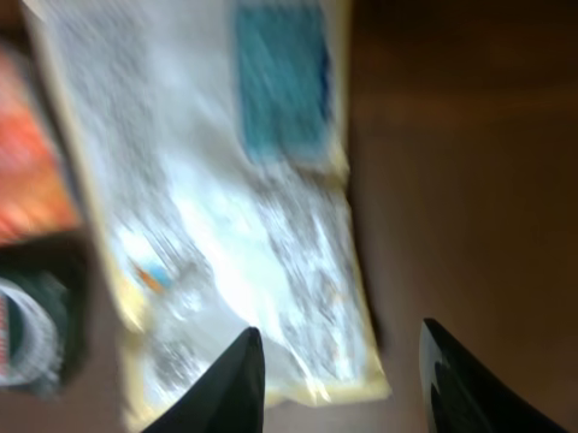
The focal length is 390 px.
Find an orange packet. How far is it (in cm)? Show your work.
Position in the image: (13, 206)
Edges: (15, 64), (15, 242)
Size in the image = 242 − 64 = 178 px
Physical size ≈ 7.4 cm
Distance from the camera = focal length × physical size ÷ size in the image = 390 × 7.4 ÷ 178 = 16.2 cm
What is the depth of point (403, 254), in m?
0.21
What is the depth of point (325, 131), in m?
0.16
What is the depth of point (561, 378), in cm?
24.6
